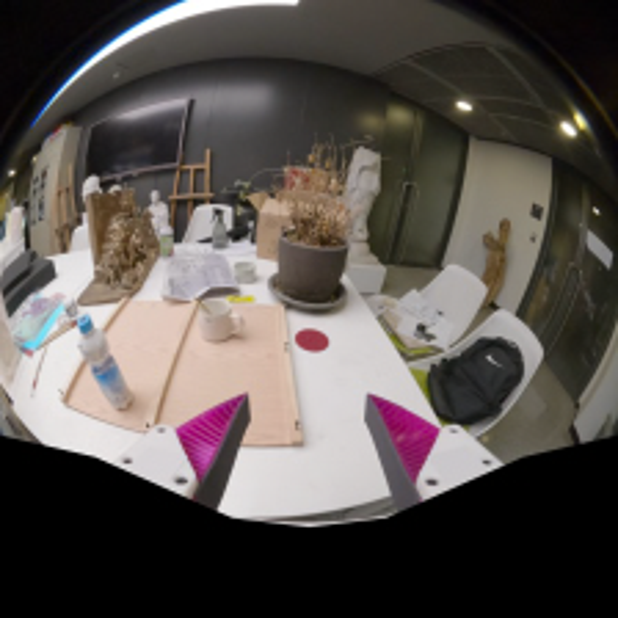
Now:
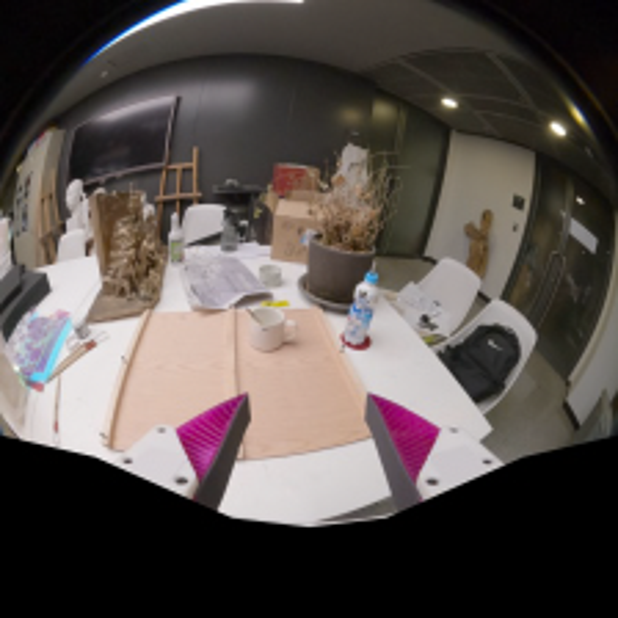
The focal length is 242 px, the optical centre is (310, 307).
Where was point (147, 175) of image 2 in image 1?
[161, 174]
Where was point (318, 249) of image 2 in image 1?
[284, 244]
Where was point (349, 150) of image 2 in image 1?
[360, 153]
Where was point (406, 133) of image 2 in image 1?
[423, 139]
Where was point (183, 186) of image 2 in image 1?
[196, 186]
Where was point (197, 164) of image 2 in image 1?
[209, 165]
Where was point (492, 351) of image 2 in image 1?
[490, 368]
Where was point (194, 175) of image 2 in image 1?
[206, 176]
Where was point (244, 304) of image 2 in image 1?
[209, 297]
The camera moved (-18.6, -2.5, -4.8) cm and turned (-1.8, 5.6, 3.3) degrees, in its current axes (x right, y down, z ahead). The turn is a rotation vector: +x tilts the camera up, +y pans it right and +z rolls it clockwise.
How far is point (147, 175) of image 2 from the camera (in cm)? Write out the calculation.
In image 1: (161, 174)
Lens distortion: too large to triangulate
Depth by eye: about 183.6 cm
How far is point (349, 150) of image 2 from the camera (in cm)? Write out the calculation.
In image 1: (360, 153)
Lens distortion: too large to triangulate
Depth by eye: about 205.6 cm
